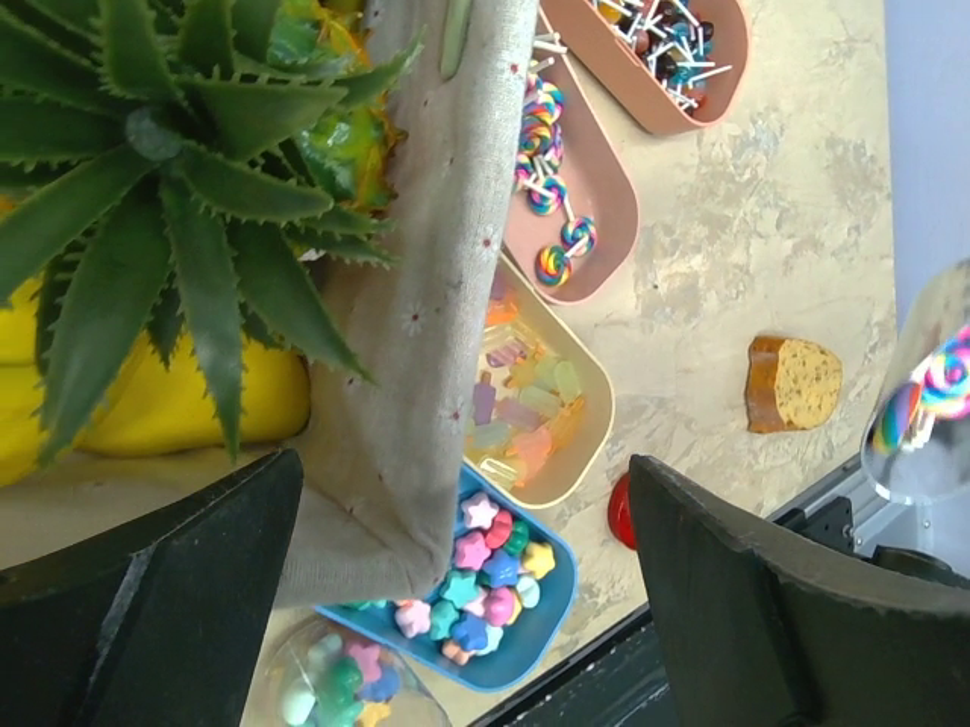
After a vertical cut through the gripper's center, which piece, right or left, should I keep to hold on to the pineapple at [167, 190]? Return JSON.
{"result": "left"}

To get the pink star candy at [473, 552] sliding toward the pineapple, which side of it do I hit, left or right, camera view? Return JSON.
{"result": "right"}

